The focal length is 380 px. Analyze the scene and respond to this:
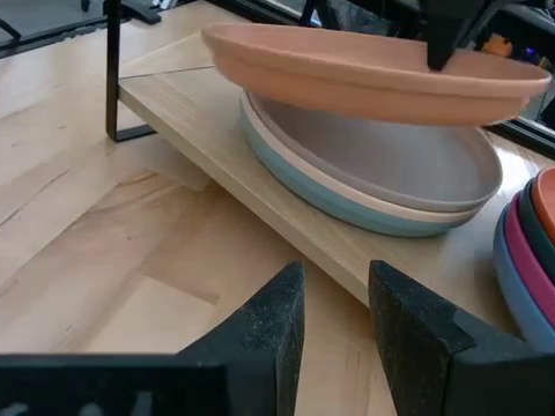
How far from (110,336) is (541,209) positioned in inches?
8.42

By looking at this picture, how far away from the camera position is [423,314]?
70mm

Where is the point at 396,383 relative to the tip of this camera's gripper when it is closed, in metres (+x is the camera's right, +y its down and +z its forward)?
(0.007, 0.021, -0.026)

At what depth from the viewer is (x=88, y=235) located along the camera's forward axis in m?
0.219

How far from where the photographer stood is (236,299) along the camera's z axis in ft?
0.707

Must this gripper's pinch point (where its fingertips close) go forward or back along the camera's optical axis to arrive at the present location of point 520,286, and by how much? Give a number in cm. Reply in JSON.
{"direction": "forward", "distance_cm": 5.4}

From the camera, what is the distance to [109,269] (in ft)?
0.680

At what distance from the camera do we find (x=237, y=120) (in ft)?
0.853

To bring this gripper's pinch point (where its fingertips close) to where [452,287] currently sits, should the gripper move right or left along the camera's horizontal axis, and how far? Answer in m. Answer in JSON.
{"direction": "right", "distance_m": 0.076}

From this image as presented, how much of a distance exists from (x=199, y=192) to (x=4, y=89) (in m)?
0.165

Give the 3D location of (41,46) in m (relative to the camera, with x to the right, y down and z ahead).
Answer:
(-0.209, -0.143, 0.348)

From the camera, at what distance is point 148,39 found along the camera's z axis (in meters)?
0.419

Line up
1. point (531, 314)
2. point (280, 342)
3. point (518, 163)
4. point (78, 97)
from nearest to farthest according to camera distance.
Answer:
point (280, 342), point (531, 314), point (78, 97), point (518, 163)

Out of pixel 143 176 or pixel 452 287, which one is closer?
pixel 452 287

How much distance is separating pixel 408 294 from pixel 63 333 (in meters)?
0.162

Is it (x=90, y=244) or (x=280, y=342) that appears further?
(x=90, y=244)

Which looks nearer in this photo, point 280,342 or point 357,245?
point 280,342

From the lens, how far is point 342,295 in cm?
24.0

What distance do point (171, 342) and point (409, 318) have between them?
14.5 cm

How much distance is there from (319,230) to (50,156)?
184 millimetres

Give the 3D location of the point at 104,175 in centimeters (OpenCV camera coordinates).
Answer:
(-11.3, -2.2, 25.6)

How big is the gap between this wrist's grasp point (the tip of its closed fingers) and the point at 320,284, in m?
0.138

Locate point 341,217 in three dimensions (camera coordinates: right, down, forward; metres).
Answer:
(0.036, 0.005, 0.206)

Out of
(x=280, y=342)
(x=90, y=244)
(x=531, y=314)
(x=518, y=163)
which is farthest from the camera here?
(x=518, y=163)

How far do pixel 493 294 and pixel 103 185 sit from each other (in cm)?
24.7

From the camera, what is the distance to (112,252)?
0.707ft

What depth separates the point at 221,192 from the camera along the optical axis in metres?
0.278
